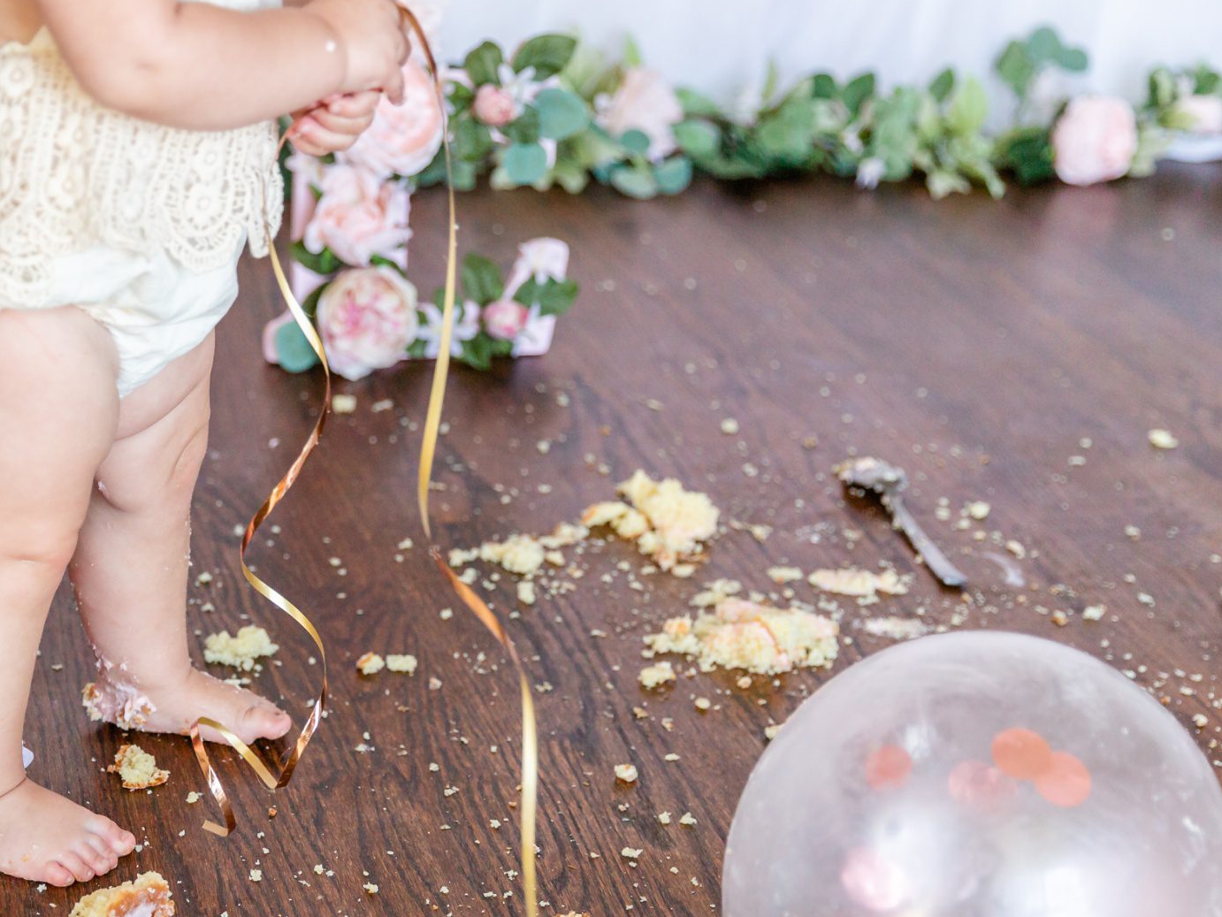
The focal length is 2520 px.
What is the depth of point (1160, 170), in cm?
251.6
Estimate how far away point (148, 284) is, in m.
1.215
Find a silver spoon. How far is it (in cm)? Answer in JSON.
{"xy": [897, 510], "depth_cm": 172.4}
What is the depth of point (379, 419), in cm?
182.9
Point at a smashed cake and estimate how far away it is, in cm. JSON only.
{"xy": [123, 910], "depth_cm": 129.4}
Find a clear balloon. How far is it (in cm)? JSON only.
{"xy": [996, 855], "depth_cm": 108.5}
